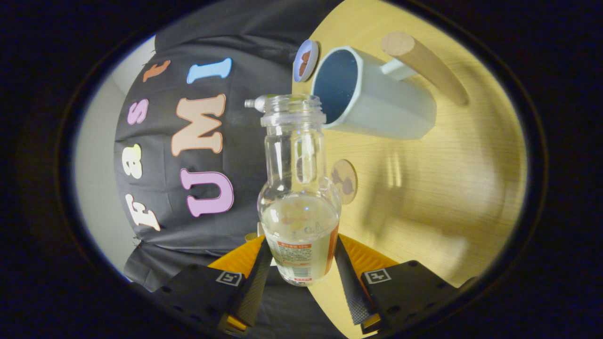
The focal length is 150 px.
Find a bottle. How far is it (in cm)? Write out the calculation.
Position in the image: (298, 199)
Opposite edges: (261, 190), (338, 190)
Size in the image = 338 − 261 = 77 px
Real size ≈ 5.3 cm
Depth = focal length × real size ÷ size in the image = 150 × 5.3 ÷ 77 = 10.3 cm
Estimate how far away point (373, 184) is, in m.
0.20
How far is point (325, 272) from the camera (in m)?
0.12
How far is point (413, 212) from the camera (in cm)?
14.1
